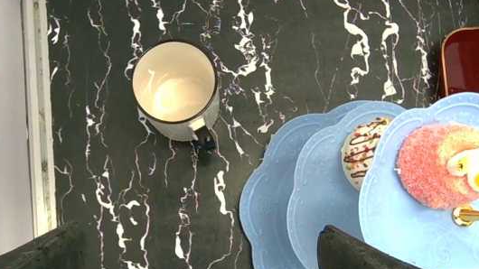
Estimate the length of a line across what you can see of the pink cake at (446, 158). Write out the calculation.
True span ~ 5.1 cm
Edge pixels: (437, 124), (459, 205)
Span in pixels = sqrt((459 - 437)**2 + (205 - 124)**2) = 84 px
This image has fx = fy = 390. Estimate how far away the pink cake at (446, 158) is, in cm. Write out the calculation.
Distance from the camera = focal length * true span / span in pixels = 390 * 5.1 / 84 = 23.7 cm
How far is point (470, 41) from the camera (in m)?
0.465
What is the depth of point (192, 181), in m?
0.475
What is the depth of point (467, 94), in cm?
25.2
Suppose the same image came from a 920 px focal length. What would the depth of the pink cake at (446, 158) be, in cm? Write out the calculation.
Distance from the camera = focal length * true span / span in pixels = 920 * 5.1 / 84 = 55.9 cm
